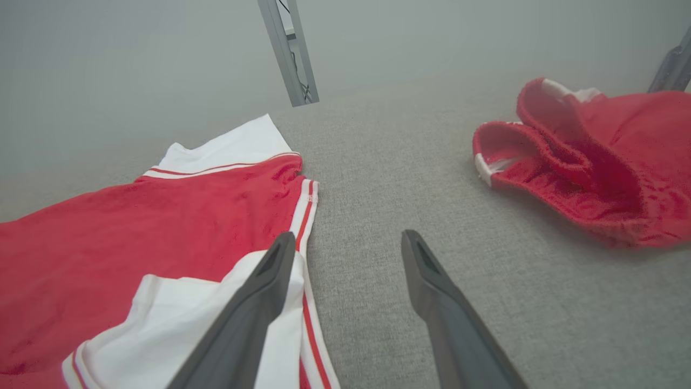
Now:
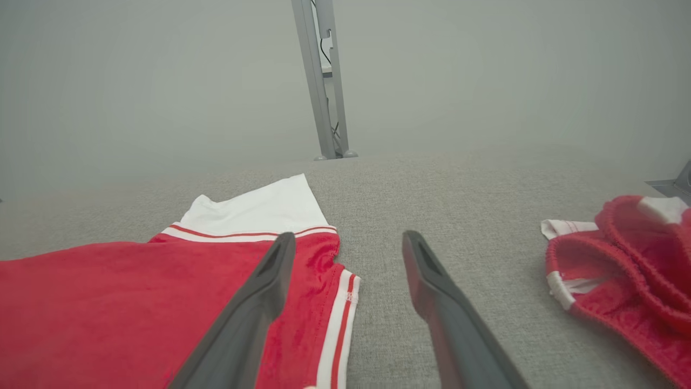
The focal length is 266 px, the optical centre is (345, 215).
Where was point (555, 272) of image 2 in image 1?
[478, 154]
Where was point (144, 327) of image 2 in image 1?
[138, 245]
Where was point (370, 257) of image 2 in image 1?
[330, 171]
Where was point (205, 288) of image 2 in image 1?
[187, 210]
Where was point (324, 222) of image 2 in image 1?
[288, 150]
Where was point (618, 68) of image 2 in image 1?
out of view
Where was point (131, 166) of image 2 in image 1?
[107, 143]
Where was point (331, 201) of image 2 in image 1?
[296, 135]
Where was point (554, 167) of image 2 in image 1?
[500, 85]
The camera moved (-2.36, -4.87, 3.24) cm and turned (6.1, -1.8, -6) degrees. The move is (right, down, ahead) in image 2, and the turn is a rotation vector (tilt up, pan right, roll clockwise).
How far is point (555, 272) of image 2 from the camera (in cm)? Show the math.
Same point in image 1: (478, 154)
Lens distortion: small
Corrected for the turn = (478, 154) rotated by (-6.1, 1.8, 6) degrees = (491, 197)
Parallax in y = 197 − 272 = -75 px
Pixels from centre = 197 − 215 = -18 px
Depth = (focal length × move down − pixels from centre × move ahead) ÷ parallax = (266 × (-4.87) − (-18) × 3.24) ÷ (-75) = (-1295.42 − (-58.32)) ÷ (-75) = -1237.1 ÷ (-75) = 16.5 cm
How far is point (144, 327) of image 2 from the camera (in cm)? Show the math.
Same point in image 1: (138, 245)
Lens distortion: small
Corrected for the turn = (138, 245) rotated by (-6.1, 1.8, 6) degrees = (145, 252)
Parallax in y = 252 − 327 = -75 px
Pixels from centre = 252 − 215 = 37 px
Depth = (focal length × move down − pixels from centre × move ahead) ÷ parallax = (266 × (-4.87) − 37 × 3.24) ÷ (-75) = (-1295.42 − 119.88) ÷ (-75) = -1415.3 ÷ (-75) = 18.9 cm
